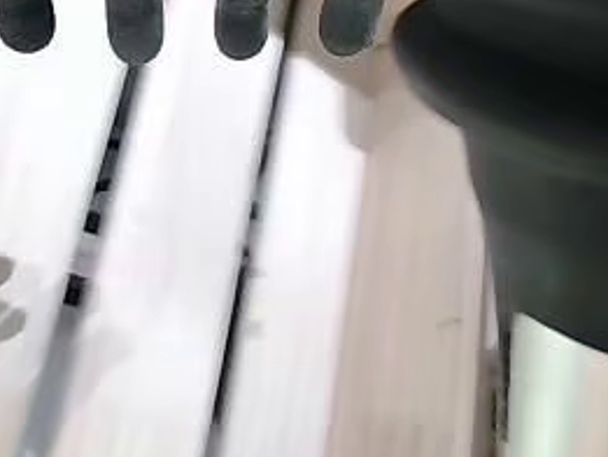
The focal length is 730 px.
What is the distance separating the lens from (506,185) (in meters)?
0.07

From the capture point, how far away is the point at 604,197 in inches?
2.32

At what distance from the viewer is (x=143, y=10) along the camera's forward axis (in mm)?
161

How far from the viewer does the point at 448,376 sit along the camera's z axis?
28.9 centimetres

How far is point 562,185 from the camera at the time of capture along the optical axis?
0.06 metres

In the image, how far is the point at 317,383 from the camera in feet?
1.01

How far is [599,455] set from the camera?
0.245 feet

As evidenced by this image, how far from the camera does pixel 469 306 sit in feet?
0.96

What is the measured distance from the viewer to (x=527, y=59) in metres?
0.06
